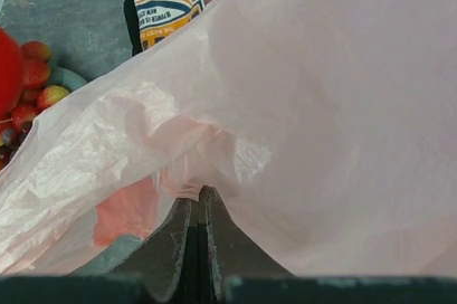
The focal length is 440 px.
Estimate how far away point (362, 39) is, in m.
0.19
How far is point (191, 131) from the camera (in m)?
0.16
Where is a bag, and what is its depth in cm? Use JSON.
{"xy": [350, 92], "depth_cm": 19.2}
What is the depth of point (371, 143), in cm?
19.3
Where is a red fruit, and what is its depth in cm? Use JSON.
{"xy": [37, 72], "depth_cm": 51.9}
